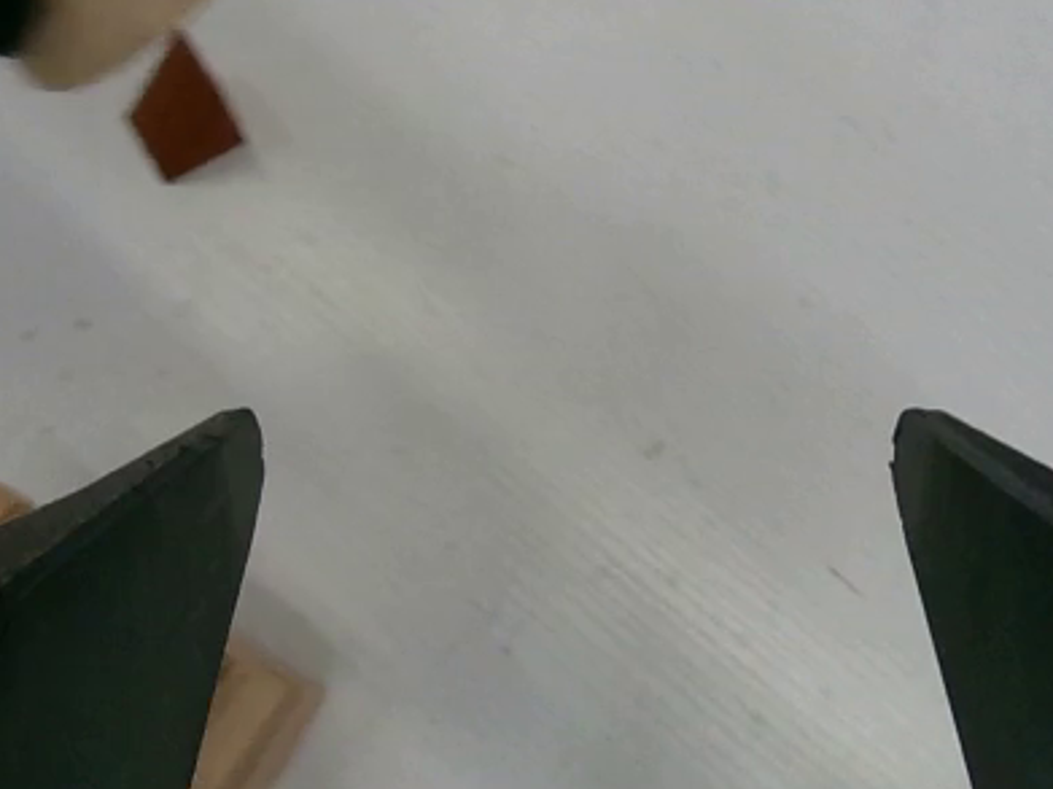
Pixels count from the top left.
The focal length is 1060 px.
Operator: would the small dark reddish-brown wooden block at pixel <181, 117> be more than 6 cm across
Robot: no
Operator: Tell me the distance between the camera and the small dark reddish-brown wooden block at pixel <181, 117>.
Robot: 31.6 cm
